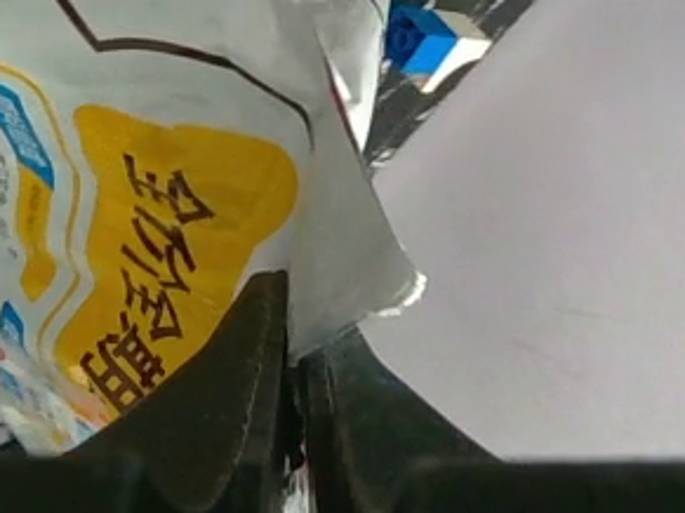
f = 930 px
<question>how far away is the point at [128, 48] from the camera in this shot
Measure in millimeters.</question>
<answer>about 141 mm</answer>
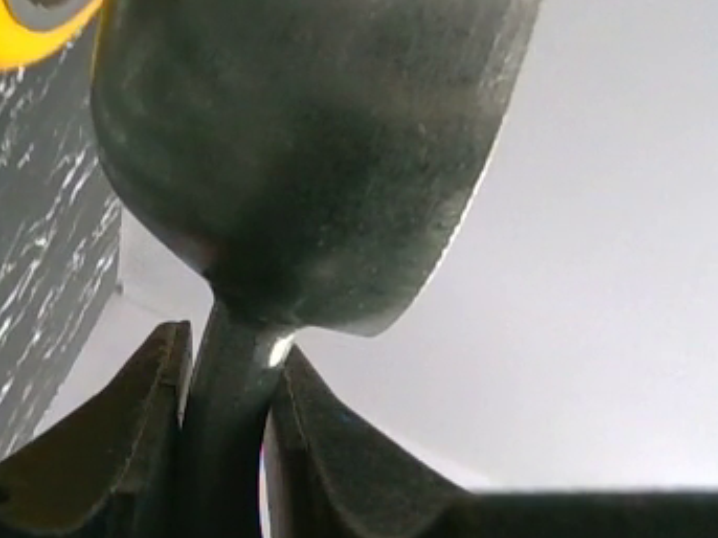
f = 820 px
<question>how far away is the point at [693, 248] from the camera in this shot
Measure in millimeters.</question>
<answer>about 543 mm</answer>
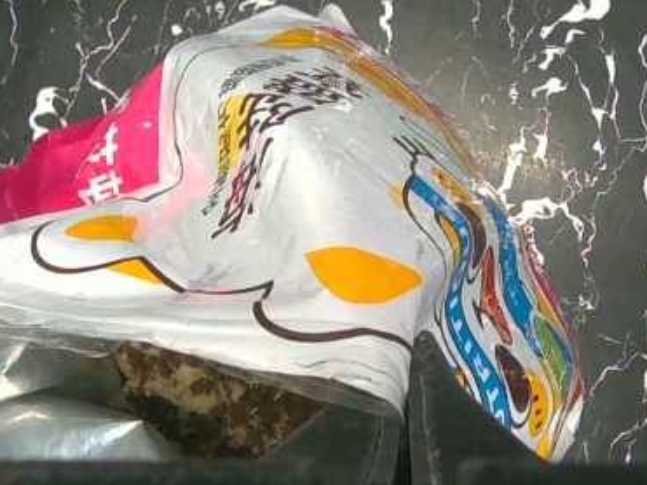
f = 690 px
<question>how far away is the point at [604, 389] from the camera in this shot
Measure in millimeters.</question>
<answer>about 430 mm</answer>
